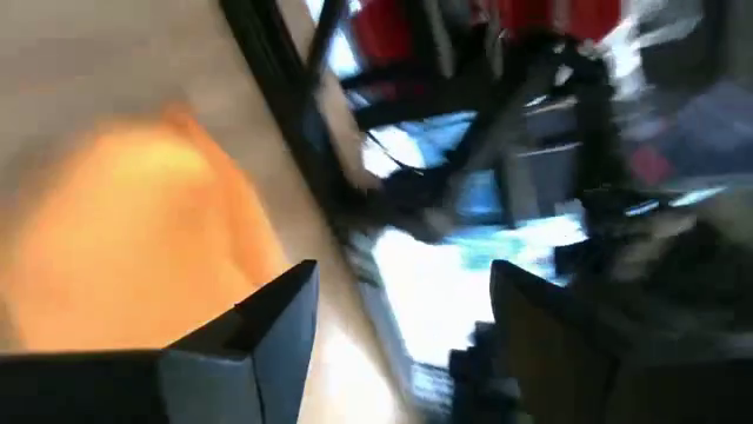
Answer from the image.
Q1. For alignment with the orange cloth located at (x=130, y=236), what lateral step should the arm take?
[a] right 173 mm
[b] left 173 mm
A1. b

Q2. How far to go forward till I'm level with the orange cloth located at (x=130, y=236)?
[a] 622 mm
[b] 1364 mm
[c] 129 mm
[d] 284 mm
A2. c

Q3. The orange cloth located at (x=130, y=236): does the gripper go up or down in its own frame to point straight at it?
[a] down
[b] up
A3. a

